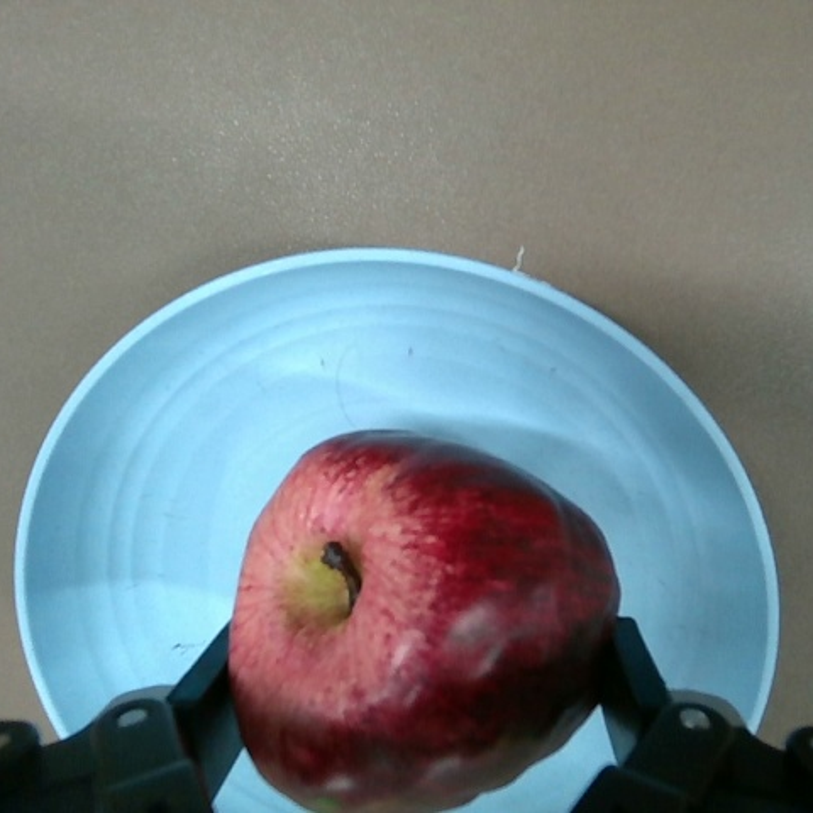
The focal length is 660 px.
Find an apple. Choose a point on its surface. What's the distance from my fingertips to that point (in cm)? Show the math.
Where the fingertips would meet: at (433, 662), depth ≈ 16.4 cm
Apple: at (425, 608), depth ≈ 10.5 cm
Forward = object depth - fingertip depth = 10.5 - 16.4 = -5.9 cm
Right of the fingertips ≈ 0.3 cm
Down from the fingertips ≈ -3.1 cm
Straight-line distance = sqrt(forward^2 + right^2 + down^2) = sqrt((-5.9)^2 + 0.3^2 + (-3.1)^2) = 6.7 cm
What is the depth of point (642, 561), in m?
0.179
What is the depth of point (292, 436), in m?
0.178
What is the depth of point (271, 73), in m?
0.164
